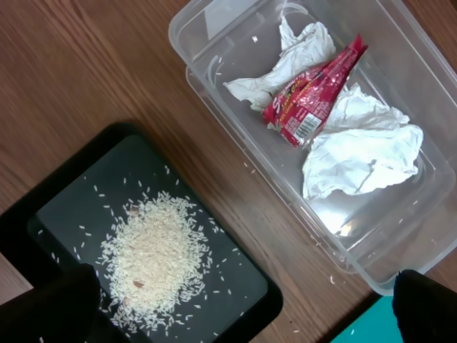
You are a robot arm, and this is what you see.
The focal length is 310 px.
Which way is the red snack wrapper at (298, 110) from the fingertips, left or right, and how far (mm)? Digits only. Positive means right.
56
How should I move, left or right, to get my gripper in line with the black tray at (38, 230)?
left
Tell me the distance between the camera and the black tray. I need it in mm. Digits only.
344
